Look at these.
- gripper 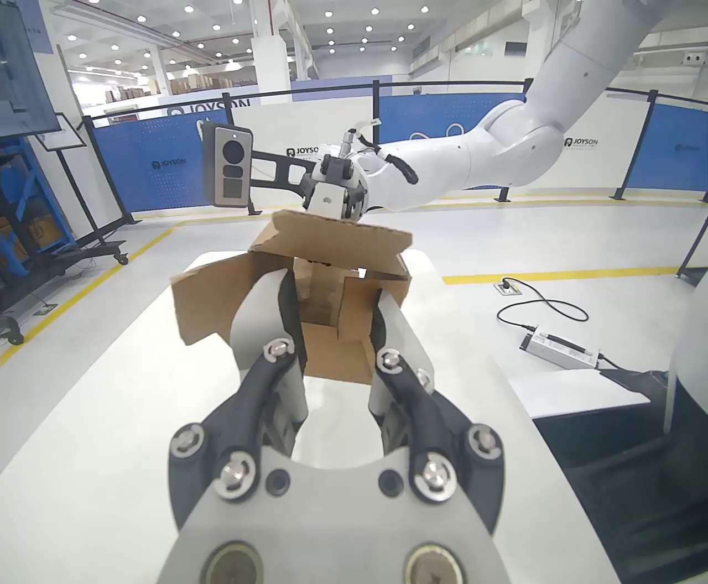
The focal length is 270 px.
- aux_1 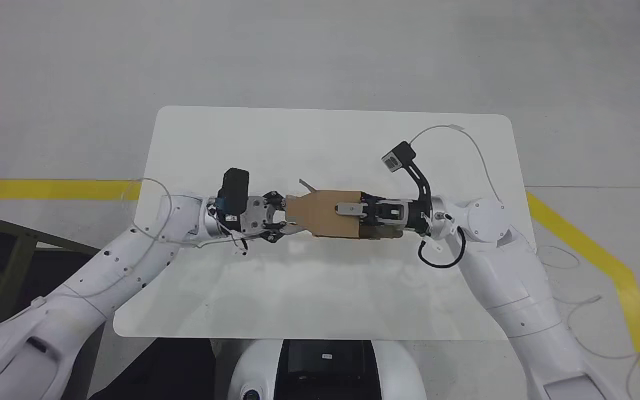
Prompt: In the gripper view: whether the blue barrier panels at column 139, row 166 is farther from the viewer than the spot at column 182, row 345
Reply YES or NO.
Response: YES.

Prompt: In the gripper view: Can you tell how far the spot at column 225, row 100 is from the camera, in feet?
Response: Its depth is about 8.1 ft.

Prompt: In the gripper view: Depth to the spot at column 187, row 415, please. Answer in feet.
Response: I'd say 1.0 ft.

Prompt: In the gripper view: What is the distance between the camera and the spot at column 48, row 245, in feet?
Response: Estimated at 7.1 ft.

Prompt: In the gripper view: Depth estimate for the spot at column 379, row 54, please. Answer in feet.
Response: Roughly 17.5 ft from the viewpoint.

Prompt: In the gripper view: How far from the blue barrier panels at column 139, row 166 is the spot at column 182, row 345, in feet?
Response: About 11.3 ft, straight-line.

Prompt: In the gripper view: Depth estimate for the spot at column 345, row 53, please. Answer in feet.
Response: The depth is 17.5 ft.

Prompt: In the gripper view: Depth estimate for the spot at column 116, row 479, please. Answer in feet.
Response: Approximately 0.8 ft.

